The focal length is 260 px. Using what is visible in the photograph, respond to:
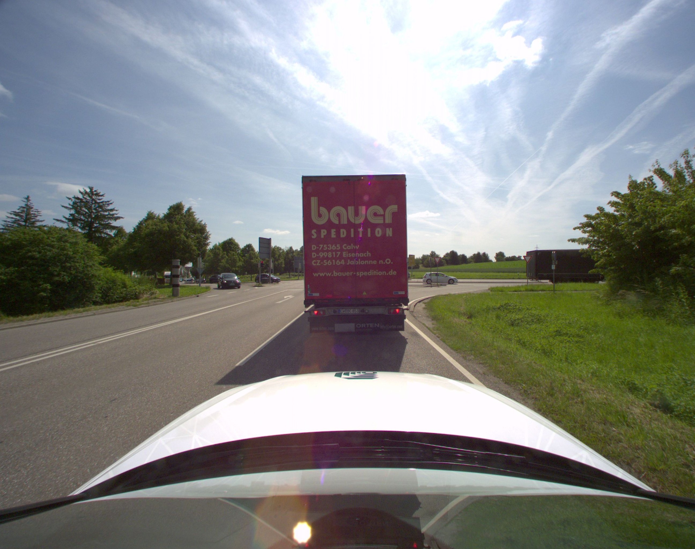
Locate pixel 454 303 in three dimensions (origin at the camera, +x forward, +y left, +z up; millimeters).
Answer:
(13794, -5393, -1622)

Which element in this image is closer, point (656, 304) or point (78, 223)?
point (656, 304)

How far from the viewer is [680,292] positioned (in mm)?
7102

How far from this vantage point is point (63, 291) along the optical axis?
541 inches

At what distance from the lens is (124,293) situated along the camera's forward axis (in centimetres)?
1720

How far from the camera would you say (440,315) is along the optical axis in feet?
29.3

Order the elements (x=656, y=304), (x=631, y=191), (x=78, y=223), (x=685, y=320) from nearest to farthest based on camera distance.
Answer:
(x=685, y=320) < (x=656, y=304) < (x=631, y=191) < (x=78, y=223)

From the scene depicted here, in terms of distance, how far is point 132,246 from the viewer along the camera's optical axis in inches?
1250

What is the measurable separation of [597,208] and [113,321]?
18.9 meters

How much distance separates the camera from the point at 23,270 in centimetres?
1241

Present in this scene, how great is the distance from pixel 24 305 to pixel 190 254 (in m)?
17.1

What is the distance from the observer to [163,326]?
25.2ft

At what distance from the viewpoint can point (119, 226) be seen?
52.6m

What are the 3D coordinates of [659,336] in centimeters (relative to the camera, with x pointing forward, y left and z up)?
(619, -730, -150)

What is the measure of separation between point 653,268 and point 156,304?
2198 centimetres

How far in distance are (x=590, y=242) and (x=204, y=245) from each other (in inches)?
1390

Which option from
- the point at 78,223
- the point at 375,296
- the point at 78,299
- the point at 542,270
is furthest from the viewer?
the point at 78,223

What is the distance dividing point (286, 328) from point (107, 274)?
17.3 m

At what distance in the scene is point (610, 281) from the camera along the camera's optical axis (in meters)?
11.4

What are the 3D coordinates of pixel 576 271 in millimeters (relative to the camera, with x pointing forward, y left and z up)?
(28672, -24668, 174)

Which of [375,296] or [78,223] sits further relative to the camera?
[78,223]

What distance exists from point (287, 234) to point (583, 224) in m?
13.6

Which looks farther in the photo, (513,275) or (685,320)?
(513,275)
